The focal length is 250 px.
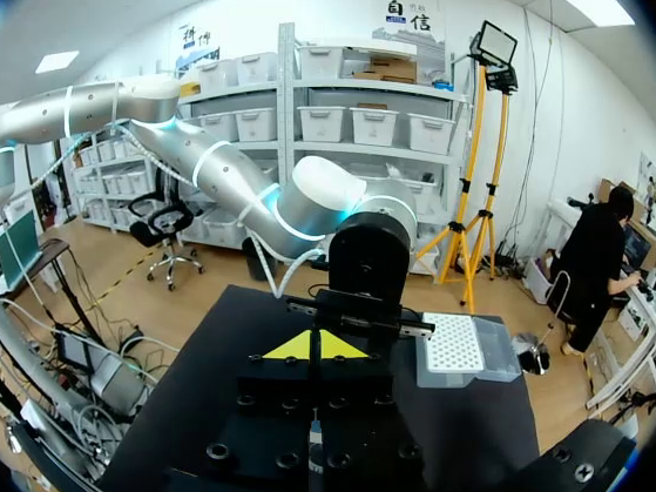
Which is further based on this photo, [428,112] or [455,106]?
[428,112]

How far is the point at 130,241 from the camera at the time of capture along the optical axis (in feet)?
7.315

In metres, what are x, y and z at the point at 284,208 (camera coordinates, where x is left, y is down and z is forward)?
(0.063, -0.055, 0.354)

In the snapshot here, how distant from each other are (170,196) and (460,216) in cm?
203.4

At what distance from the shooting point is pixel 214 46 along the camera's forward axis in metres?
1.595

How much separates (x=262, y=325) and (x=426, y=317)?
32.1cm

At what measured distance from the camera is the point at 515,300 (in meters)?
1.610

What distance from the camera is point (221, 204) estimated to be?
38.8 cm

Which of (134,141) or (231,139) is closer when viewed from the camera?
(134,141)

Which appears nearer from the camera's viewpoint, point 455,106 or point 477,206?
point 455,106

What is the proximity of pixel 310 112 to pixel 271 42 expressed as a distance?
1000 mm

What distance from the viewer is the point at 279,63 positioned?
1.230 metres

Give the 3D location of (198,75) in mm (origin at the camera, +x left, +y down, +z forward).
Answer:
(944, -1269, 1332)

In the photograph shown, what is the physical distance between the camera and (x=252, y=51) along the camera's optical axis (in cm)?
160.5

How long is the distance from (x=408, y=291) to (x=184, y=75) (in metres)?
2.411

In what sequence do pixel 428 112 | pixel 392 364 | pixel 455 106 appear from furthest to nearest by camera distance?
pixel 428 112, pixel 455 106, pixel 392 364

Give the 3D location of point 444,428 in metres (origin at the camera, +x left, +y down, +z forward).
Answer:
(-0.187, 0.286, 0.280)

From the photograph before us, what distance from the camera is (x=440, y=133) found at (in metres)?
1.288

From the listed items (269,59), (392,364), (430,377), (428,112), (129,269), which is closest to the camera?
(430,377)

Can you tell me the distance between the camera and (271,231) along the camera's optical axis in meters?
0.376

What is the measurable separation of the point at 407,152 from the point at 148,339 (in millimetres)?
2022

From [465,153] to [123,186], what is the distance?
123.99 inches

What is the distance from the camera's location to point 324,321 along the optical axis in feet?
0.693
